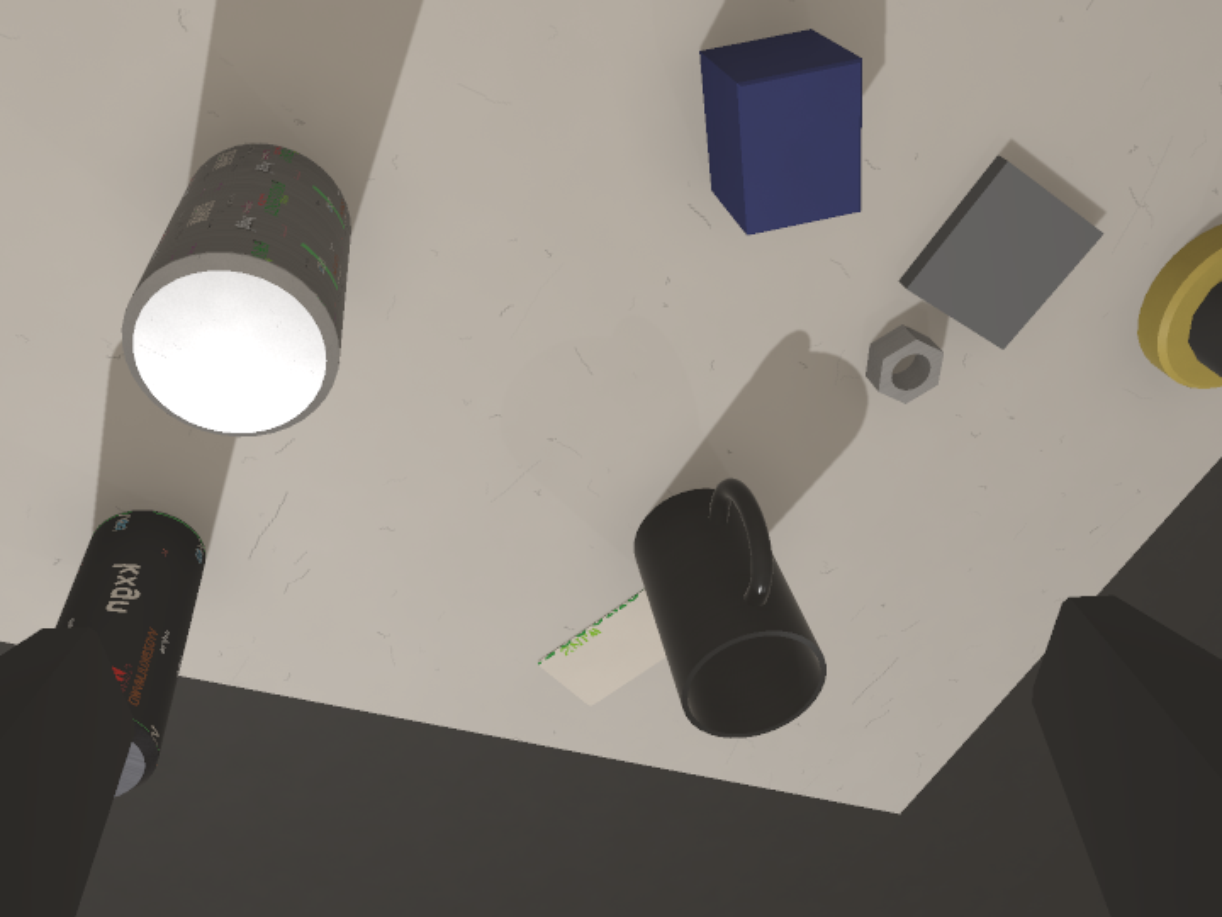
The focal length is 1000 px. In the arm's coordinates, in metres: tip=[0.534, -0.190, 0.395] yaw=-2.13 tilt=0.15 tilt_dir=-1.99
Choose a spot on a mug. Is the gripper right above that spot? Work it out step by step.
Mug: at (725, 610)
Spot straight below the gripper: (446, 35)
Gap right in the picture ≈ 0.099 m
Gap up in the picture ≈ -0.237 m
Picture right, in the arm's axes = (cos(yaw), sin(yaw)) = (cos(-2.13), sin(-2.13)) = (-0.531, -0.848)
Picture up, in the arm's axes = (-sin(yaw), cos(yaw)) = (0.848, -0.531)
Move = gap right · picture right + gap up · picture up = 0.099 · (-0.531, -0.848) + (-0.237) · (0.848, -0.531) = (-0.254, 0.042) m
Target = tip + move = (0.534, -0.190) + (-0.254, 0.042) = (0.280, -0.148) m
Length of the move = √((-0.254)² + 0.042²) = 0.257 m
Lined up (within 0.02 m)? 0.257 ≥ 0.02, so no
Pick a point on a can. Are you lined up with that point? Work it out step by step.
Can: at (245, 296)
Spot straight below the gripper: (446, 35)
Gap right in the picture ≈ -0.072 m
Gap up in the picture ≈ -0.049 m
Picture right, in the arm's axes = (cos(yaw), sin(yaw)) = (cos(-2.13), sin(-2.13)) = (-0.531, -0.848)
Picture up, in the arm's axes = (-sin(yaw), cos(yaw)) = (0.848, -0.531)
Move = gap right · picture right + gap up · picture up = -0.072 · (-0.531, -0.848) + (-0.049) · (0.848, -0.531) = (-0.003, 0.087) m
Target = tip + move = (0.534, -0.190) + (-0.003, 0.087) = (0.531, -0.103) m
Length of the move = √((-0.003)² + 0.087²) = 0.087 m
Lined up (within 0.02 m)? 0.087 ≥ 0.02, so no
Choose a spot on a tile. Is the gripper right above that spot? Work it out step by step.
Tile: at (1000, 253)
Spot straight below the gripper: (446, 35)
Gap right in the picture ≈ 0.252 m
Gap up in the picture ≈ -0.109 m
Picture right, in the arm's axes = (cos(yaw), sin(yaw)) = (cos(-2.13), sin(-2.13)) = (-0.531, -0.848)
Picture up, in the arm's axes = (-sin(yaw), cos(yaw)) = (0.848, -0.531)
Move = gap right · picture right + gap up · picture up = 0.252 · (-0.531, -0.848) + (-0.109) · (0.848, -0.531) = (-0.226, -0.156) m
Target = tip + move = (0.534, -0.190) + (-0.226, -0.156) = (0.308, -0.346) m
Length of the move = √((-0.226)² + (-0.156)²) = 0.275 m
Lined up (within 0.02 m)? 0.275 ≥ 0.02, so no
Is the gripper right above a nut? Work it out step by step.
Nut: at (910, 377)
Spot straight below the gripper: (446, 35)
Gap right in the picture ≈ 0.218 m
Gap up in the picture ≈ -0.174 m
Picture right, in the arm's axes = (cos(yaw), sin(yaw)) = (cos(-2.13), sin(-2.13)) = (-0.531, -0.848)
Picture up, in the arm's axes = (-sin(yaw), cos(yaw)) = (0.848, -0.531)
Move = gap right · picture right + gap up · picture up = 0.218 · (-0.531, -0.848) + (-0.174) · (0.848, -0.531) = (-0.263, -0.092) m
Target = tip + move = (0.534, -0.190) + (-0.263, -0.092) = (0.271, -0.282) m
Length of the move = √((-0.263)² + (-0.092)²) = 0.279 m
Lined up (within 0.02 m)? 0.279 ≥ 0.02, so no
